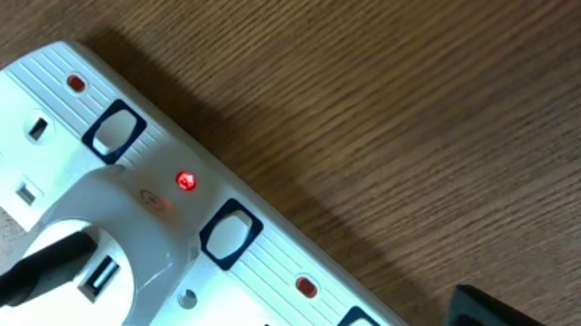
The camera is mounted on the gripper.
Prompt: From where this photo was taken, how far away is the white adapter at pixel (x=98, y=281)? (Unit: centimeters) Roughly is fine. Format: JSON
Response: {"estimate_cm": 14}

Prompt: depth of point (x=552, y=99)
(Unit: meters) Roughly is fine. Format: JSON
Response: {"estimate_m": 0.17}

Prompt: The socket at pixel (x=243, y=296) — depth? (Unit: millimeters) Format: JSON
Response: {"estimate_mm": 168}

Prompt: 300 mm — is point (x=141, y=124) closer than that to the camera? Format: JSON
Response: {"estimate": true}

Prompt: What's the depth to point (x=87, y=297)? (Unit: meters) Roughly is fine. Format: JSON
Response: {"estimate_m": 0.14}

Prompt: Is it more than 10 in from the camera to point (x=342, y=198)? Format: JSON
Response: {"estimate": false}

